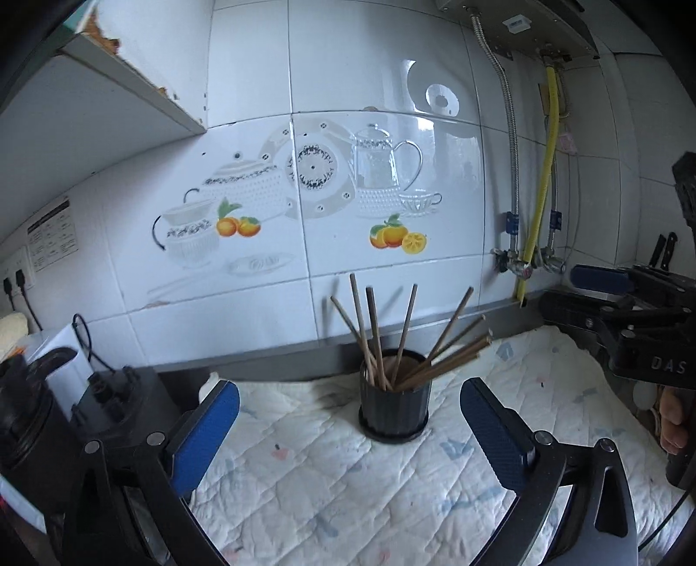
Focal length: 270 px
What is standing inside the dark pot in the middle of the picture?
Thin brown sticks.
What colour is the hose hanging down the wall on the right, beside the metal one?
Yellow.
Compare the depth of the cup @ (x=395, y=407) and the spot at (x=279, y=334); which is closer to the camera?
the cup @ (x=395, y=407)
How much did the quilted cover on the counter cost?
Can't tell from the photo.
